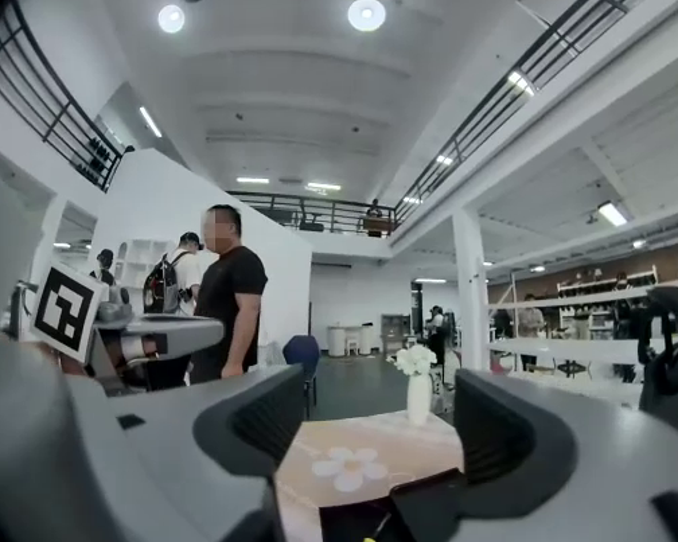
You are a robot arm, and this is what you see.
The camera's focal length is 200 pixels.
Tell me how far it is between the spot at 316,187 and the spot at 307,265.
[A] 1088 cm
[B] 594 cm

[B] 594 cm

Tell me how far it is between the spot at 408,277 and the spot at 312,416.
[A] 271 cm
[B] 439 cm

[B] 439 cm

Tell me how far it is between the spot at 349,271 and the spot at 339,171.
[A] 396 cm
[B] 186 cm

[A] 396 cm

Does the spot at 408,277 lie beyond 780 cm of the camera?
[A] Yes
[B] No

[B] No

Which one is closer to the lens, the spot at 307,265 or the spot at 370,156, in this image?
[A] the spot at 370,156
[B] the spot at 307,265

[B] the spot at 307,265

Camera distance of the spot at 316,187?
[A] 248 cm
[B] 439 cm
[C] 778 cm

[C] 778 cm

